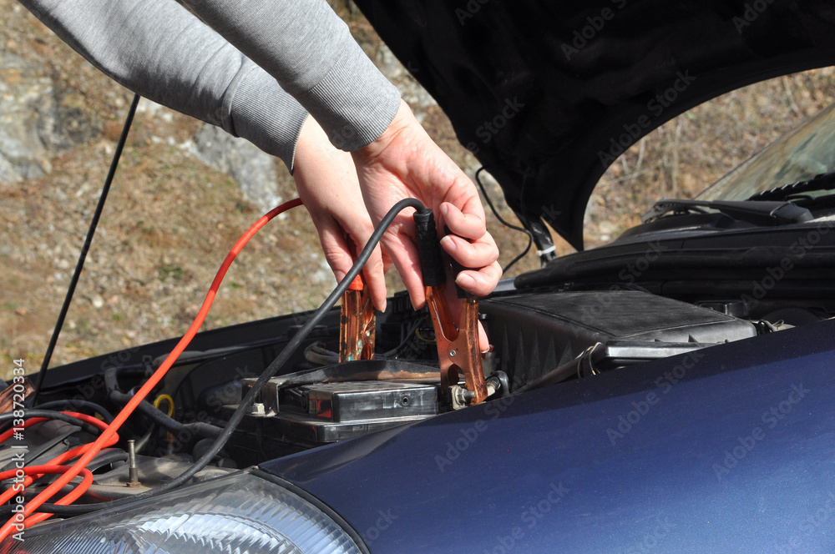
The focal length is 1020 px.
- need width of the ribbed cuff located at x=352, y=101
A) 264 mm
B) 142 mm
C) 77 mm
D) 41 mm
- C) 77 mm
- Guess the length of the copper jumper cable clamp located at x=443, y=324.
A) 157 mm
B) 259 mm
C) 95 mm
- A) 157 mm
